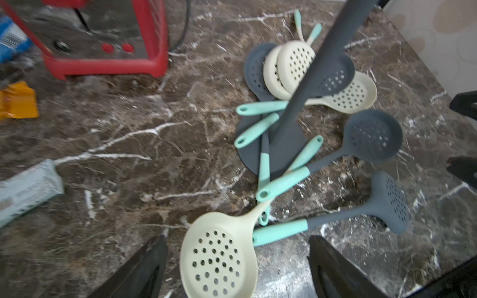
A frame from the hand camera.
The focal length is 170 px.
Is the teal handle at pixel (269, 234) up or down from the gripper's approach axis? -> It's down.
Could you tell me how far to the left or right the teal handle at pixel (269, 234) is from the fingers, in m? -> Just about 0.048 m to the right.
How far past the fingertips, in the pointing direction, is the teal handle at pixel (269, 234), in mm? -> 104 mm forward.
